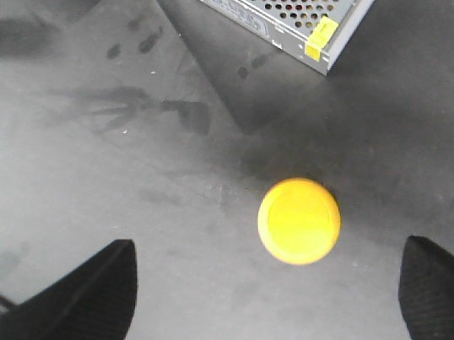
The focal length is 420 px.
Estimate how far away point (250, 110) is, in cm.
28.2
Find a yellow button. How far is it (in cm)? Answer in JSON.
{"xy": [299, 212], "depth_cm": 19.8}
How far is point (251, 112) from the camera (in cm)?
28.1
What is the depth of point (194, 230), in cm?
27.5
